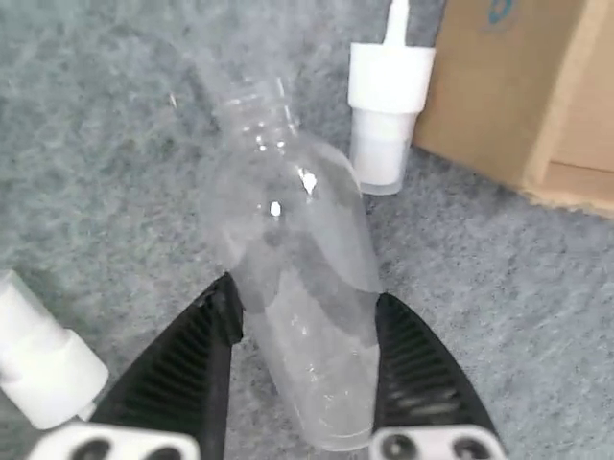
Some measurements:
Camera distance of the surface at x=300, y=47?

5.4 inches.

Need to know the nearer one: the surface at x=592, y=305 or the surface at x=337, y=115.

The surface at x=337, y=115.

Which is further off, the surface at x=393, y=411 or the surface at x=439, y=110?

The surface at x=439, y=110.

What is the depth separation between the surface at x=165, y=40 and the surface at x=278, y=432, the farther of the two?

2.7 inches.

what is distance between the surface at x=393, y=411 and the surface at x=439, y=110

4.0 inches.

In three-dimensional space, how far apart are the surface at x=337, y=115 and the surface at x=278, y=432?

5.6 inches.

